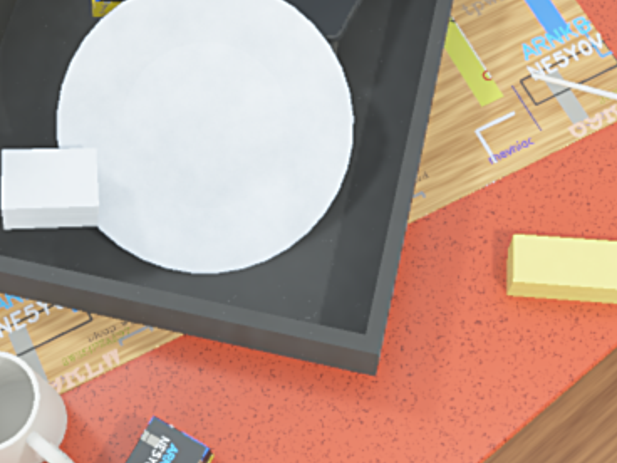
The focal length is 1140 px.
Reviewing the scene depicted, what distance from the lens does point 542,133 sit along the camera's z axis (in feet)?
3.186

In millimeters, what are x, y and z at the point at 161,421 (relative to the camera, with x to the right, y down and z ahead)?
(-110, 142, 860)

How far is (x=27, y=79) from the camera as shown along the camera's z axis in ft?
3.276

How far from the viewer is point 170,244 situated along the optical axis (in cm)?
93.4

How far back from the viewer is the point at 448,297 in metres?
0.928

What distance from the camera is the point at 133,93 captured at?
0.924m

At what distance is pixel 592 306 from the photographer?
36.33 inches

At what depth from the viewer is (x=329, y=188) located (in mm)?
933

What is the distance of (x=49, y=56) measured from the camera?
1.006 metres

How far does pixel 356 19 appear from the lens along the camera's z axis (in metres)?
1.009
